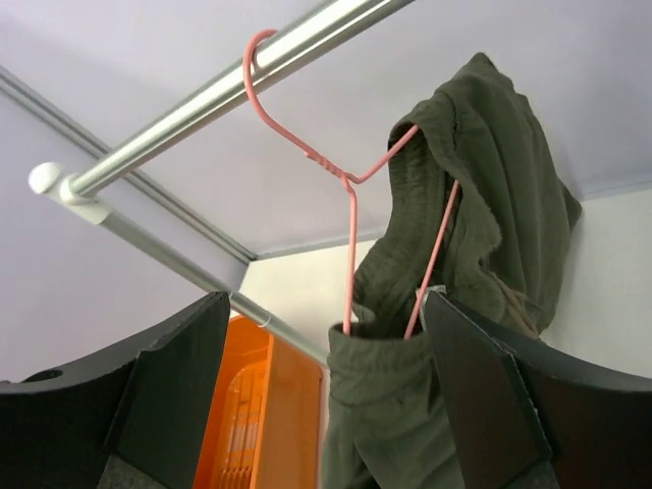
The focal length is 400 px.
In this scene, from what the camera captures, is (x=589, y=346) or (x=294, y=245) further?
(x=294, y=245)

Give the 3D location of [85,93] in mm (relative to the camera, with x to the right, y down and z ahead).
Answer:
(-452, -287, 727)

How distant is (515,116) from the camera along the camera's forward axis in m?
0.360

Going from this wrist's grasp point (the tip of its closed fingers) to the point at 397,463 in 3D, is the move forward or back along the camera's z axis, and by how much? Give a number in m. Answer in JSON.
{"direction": "forward", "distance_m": 0.115}

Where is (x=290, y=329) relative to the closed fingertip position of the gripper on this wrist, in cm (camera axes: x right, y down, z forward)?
(-5.2, 9.2, 40.3)

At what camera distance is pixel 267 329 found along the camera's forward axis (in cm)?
52.1

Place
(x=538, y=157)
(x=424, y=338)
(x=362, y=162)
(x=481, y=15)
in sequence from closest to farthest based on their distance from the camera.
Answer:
(x=424, y=338) < (x=538, y=157) < (x=481, y=15) < (x=362, y=162)

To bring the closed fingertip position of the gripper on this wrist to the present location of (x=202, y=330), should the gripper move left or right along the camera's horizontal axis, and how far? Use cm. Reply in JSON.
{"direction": "left", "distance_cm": 3.7}

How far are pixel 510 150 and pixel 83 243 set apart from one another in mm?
817

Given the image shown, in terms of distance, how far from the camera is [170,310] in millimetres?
948

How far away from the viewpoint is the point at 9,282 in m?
0.712

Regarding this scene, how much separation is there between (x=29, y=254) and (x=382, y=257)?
0.723 meters

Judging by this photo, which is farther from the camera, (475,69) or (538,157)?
(538,157)

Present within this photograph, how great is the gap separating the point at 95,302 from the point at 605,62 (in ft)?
3.098

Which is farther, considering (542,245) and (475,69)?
(542,245)

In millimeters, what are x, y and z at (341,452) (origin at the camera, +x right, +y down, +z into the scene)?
(8, 135, 262)

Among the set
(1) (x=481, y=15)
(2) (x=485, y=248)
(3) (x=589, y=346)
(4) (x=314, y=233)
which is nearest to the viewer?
(2) (x=485, y=248)

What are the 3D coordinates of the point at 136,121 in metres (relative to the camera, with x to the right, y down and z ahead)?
(-0.373, -0.244, 0.760)

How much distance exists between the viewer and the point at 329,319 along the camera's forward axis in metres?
0.805

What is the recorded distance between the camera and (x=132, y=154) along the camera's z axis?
0.933 feet

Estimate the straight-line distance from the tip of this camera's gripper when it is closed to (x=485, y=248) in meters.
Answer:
0.195

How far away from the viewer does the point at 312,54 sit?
0.190 m

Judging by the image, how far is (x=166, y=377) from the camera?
9.4 cm

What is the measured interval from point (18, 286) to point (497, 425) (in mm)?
878

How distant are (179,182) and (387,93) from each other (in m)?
0.546

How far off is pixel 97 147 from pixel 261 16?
52.8 centimetres

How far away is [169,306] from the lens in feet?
3.106
